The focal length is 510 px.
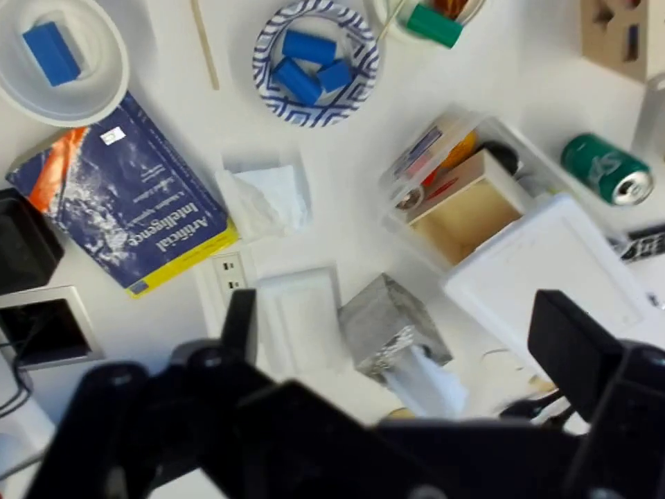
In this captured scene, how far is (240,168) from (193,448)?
0.613 metres

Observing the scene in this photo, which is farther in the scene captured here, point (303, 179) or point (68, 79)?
point (303, 179)

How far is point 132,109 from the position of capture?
602mm

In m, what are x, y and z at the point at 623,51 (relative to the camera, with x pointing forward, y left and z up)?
(0.619, -0.336, 0.230)

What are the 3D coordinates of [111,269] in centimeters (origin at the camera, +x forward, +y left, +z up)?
(70.0, 31.3, -2.9)

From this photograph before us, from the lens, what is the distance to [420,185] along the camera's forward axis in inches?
28.07

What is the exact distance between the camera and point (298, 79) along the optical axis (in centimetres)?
62.4

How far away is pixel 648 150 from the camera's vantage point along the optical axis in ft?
2.629

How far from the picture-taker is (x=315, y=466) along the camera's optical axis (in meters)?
0.079

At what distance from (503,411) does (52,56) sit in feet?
3.378

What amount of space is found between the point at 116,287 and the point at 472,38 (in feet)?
2.029

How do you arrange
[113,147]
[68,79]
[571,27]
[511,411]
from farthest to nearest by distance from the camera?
[511,411]
[571,27]
[113,147]
[68,79]

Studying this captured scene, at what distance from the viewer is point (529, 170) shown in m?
0.733

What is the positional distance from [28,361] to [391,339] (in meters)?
0.598

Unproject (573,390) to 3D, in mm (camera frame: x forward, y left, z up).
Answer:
(140, -64, -38)

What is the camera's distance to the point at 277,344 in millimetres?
884

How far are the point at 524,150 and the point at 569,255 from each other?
0.156 m

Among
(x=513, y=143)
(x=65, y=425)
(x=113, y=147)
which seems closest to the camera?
(x=65, y=425)

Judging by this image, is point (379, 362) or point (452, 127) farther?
point (379, 362)

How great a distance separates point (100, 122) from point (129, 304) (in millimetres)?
318

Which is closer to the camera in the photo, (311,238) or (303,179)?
(303,179)

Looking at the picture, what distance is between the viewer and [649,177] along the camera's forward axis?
0.684 meters

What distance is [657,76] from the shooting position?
593mm
